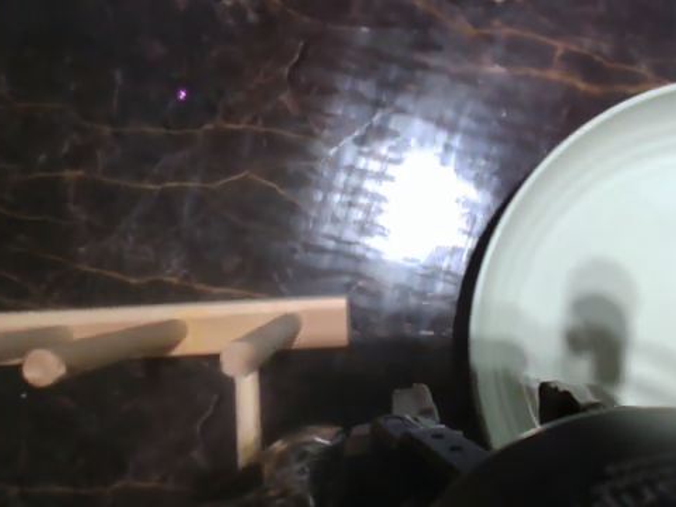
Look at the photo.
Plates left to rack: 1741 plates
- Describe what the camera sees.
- A dark, veined surface like marble fills most of the view, with a bright glare near the middle. A pale round plate is on the right, and a light wooden rack with pegs is at the lower left. Dark parts of what looks like the gripper show along the bottom edge.
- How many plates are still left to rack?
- There are 1741 plates left to rack.
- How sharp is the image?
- Somewhat blurry and grainy
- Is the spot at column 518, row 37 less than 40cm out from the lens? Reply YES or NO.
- YES
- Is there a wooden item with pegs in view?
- Yes, a light wooden item with round pegs is at the lower left.
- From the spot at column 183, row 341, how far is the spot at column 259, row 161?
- approximately 7.8cm
